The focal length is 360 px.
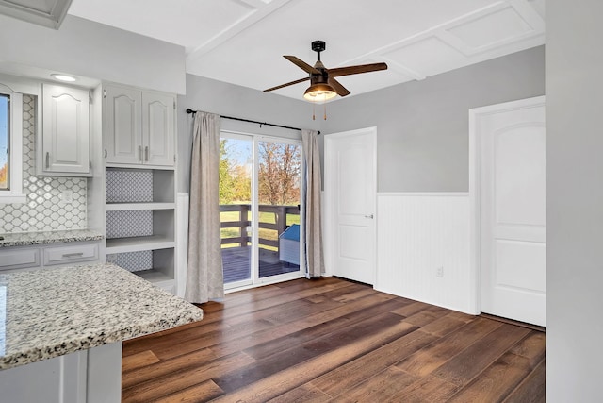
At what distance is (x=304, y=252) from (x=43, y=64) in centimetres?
371

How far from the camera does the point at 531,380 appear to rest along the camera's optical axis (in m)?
2.43

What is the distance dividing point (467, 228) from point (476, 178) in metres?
0.53

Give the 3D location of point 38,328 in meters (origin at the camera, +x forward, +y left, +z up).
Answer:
(0.86, 0.63, -0.31)

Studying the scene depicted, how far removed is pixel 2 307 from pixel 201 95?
3.55 m

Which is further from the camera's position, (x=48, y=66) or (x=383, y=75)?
(x=383, y=75)

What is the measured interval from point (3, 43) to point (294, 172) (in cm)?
341

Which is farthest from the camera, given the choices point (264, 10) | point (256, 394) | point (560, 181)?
point (264, 10)

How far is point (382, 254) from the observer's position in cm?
466

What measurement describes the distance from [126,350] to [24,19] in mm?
2620

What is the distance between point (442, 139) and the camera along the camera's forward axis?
4039 millimetres

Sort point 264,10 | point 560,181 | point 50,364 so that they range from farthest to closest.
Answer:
point 264,10 > point 560,181 > point 50,364

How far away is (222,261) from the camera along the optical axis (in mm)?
4383

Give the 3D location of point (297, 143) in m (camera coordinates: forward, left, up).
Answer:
(5.24, 0.06, 0.84)

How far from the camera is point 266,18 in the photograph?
2.84 meters

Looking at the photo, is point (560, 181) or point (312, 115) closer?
point (560, 181)

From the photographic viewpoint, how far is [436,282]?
4.09 m

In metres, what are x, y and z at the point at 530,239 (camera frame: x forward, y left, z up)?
(3.47, -2.22, -0.37)

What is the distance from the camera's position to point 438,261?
4.07 meters

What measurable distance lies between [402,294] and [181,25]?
3722 mm

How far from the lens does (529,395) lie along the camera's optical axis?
7.38 feet

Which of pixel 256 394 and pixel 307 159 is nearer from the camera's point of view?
pixel 256 394

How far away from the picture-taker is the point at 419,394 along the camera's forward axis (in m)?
2.27
